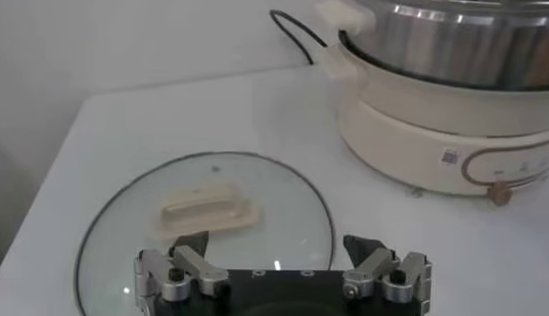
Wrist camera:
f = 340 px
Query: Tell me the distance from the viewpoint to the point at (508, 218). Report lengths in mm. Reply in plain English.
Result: About 387 mm.
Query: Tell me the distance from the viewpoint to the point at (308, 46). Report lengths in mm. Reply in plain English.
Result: About 683 mm.
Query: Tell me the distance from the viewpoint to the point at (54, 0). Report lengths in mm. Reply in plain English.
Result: About 527 mm.
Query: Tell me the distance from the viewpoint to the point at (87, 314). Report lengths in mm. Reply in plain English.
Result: About 298 mm.
